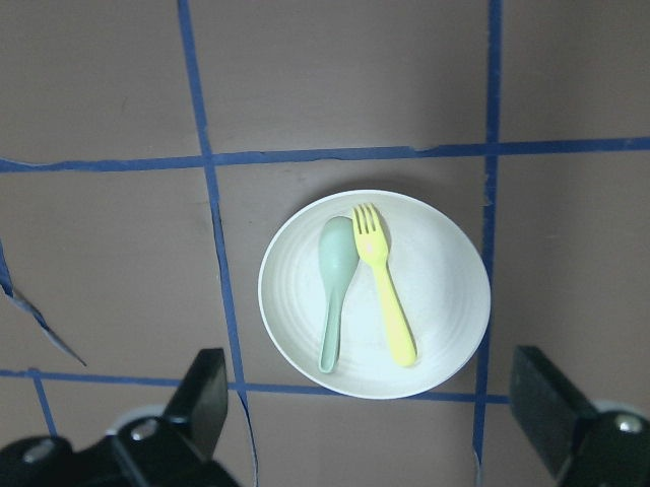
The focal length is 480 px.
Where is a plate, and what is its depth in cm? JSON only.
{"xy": [437, 268], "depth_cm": 42.0}
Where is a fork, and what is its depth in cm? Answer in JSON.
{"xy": [371, 242], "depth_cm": 40.2}
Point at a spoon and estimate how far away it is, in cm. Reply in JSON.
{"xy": [337, 249], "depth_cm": 40.7}
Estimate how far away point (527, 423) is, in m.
0.13
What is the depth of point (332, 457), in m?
0.51
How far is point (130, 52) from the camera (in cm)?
39.8
